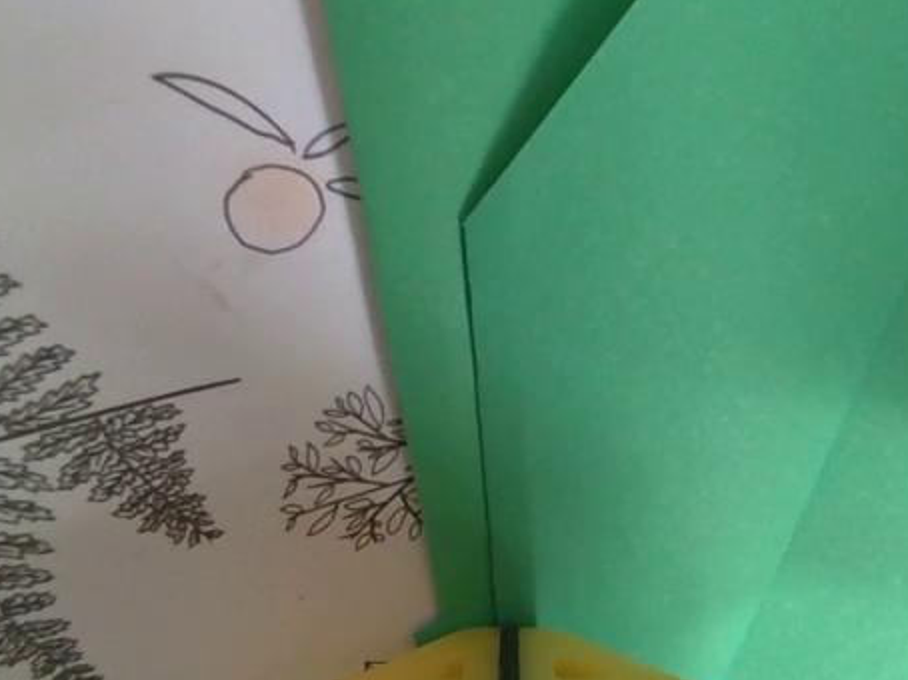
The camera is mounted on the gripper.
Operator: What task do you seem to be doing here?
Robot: Handling or folding paper
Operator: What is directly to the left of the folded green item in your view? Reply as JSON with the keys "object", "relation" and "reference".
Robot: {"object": "white sheet with plant drawings", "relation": "left of", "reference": "folded green item"}
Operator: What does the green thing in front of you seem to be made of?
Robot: It seems to be made of paper or thin card.
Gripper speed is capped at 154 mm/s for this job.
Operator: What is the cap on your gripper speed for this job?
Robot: The gripper speed is capped at 154 mm/s.
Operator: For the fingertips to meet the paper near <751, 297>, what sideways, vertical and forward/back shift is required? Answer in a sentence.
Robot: Reaching the paper near <751, 297> means the fingers travel 1.0 in to the right, 1.7 in up and 0.4 in forward.
